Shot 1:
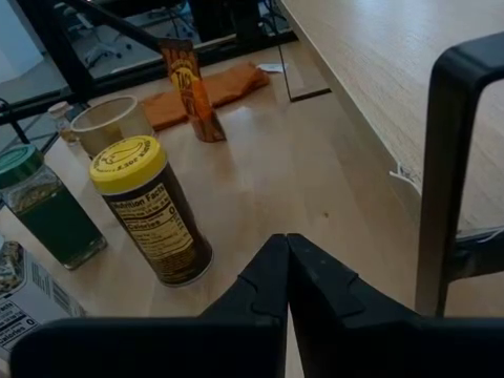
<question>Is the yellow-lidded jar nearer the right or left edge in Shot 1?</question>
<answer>Left</answer>
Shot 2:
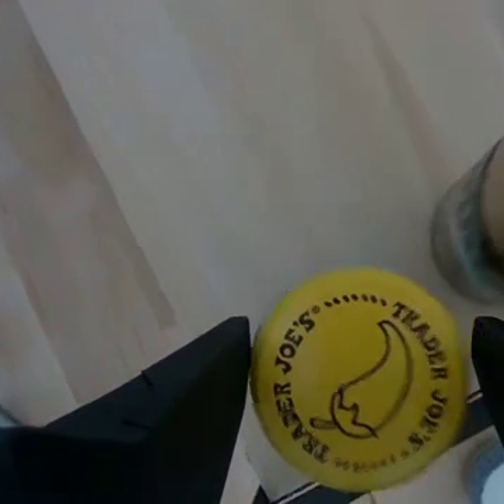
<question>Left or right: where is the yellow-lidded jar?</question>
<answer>Right</answer>
